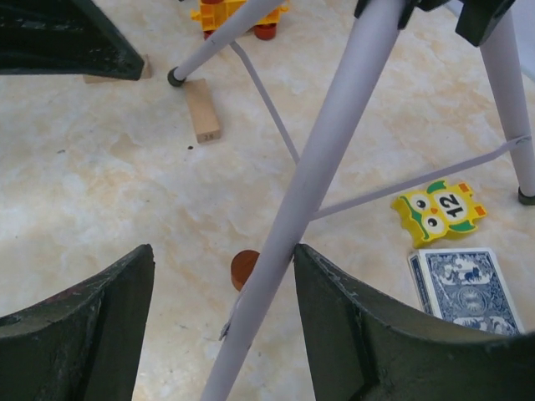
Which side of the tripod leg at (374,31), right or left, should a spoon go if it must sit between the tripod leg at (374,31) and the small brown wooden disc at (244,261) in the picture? left
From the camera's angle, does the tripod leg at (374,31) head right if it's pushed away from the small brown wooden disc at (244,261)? yes
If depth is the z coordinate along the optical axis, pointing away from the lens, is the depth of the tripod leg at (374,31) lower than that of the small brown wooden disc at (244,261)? yes
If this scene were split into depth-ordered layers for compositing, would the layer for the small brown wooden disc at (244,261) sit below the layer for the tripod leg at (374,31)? yes
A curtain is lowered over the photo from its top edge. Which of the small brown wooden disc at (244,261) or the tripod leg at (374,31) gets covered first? the tripod leg
